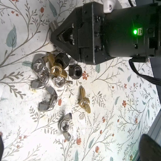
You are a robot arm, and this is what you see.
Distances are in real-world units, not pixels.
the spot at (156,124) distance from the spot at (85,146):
370 mm
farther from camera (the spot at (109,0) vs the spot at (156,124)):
The spot at (156,124)
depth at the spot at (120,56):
174 mm
